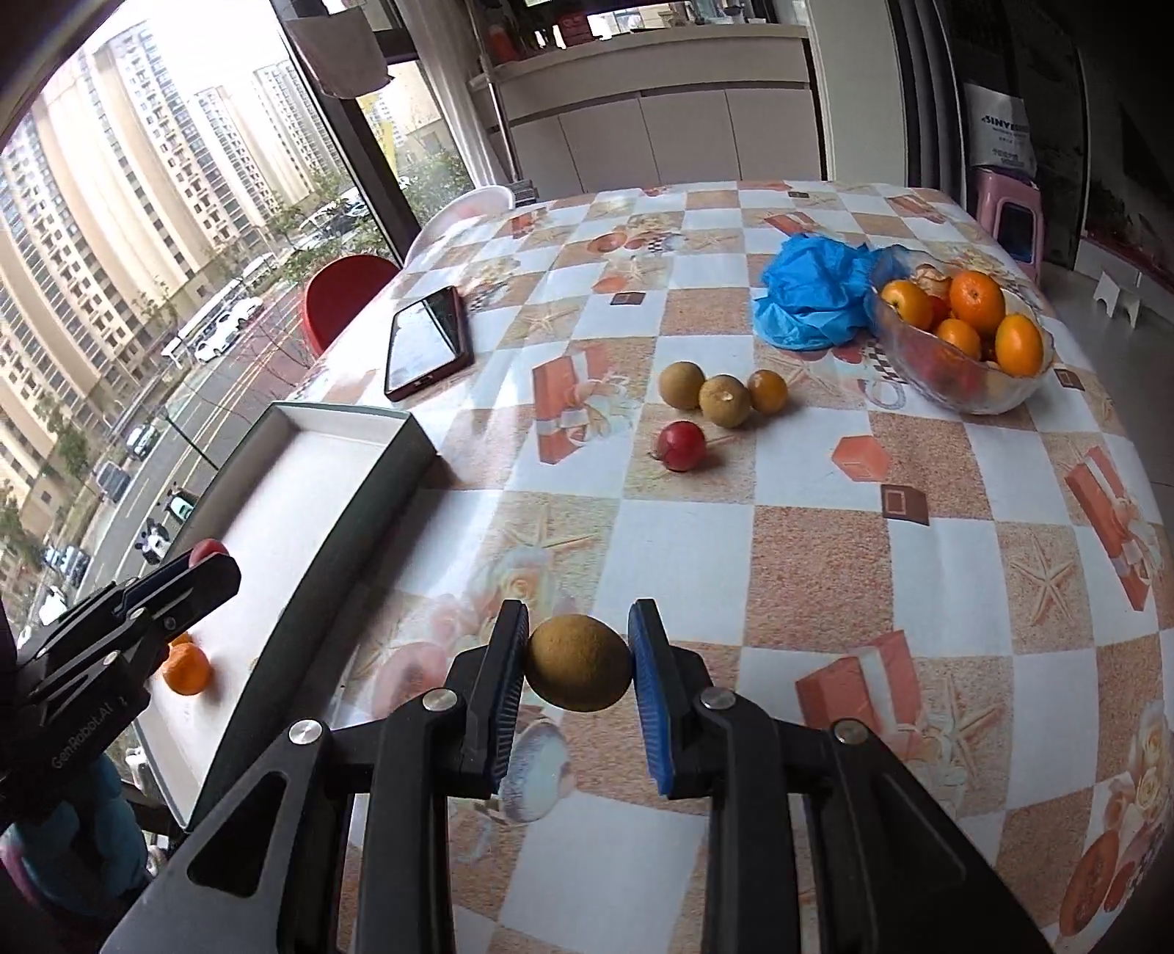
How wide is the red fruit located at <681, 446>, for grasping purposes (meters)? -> 0.025
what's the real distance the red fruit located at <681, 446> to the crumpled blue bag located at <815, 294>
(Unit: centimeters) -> 14.5
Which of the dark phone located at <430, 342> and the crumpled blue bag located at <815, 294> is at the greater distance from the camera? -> dark phone
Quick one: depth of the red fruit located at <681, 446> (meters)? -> 0.203
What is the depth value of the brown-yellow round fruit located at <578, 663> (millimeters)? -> 101
